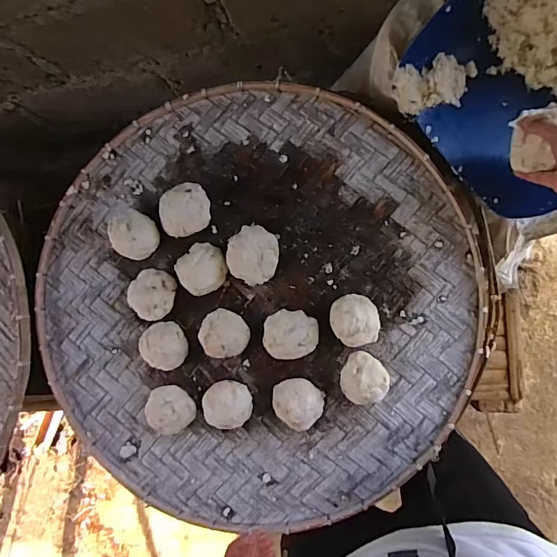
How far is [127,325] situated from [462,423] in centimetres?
105.3

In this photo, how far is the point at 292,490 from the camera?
0.677m

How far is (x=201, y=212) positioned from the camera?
2.236ft

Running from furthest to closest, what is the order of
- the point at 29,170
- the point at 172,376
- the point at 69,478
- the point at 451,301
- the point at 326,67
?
the point at 69,478 > the point at 29,170 > the point at 326,67 > the point at 172,376 > the point at 451,301

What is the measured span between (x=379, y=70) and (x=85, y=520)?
1.647m

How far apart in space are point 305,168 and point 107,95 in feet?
1.545

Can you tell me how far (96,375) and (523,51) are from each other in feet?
2.823

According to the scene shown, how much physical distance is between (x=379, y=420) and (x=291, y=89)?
21.68 inches

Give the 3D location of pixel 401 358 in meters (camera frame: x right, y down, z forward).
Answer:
(0.190, 0.125, 0.648)

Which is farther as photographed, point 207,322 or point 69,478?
point 69,478

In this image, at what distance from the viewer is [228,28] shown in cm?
70.0

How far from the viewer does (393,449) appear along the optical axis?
65.8cm

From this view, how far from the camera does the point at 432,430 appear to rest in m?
0.649

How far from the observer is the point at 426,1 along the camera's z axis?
25.01 inches

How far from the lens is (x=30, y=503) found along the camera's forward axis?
1521mm

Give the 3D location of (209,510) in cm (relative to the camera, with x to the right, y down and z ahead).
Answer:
(-11.4, 38.6, 69.7)

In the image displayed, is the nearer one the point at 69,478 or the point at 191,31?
the point at 191,31

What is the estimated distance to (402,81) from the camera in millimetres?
632

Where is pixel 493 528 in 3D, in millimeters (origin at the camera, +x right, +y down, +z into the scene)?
(267, 312, 521)

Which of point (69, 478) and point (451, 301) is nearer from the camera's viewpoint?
point (451, 301)

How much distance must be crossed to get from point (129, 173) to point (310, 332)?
41.7 cm

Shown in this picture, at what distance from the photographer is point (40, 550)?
1.509 metres

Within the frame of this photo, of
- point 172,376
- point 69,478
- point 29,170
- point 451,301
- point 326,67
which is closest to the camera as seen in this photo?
point 451,301
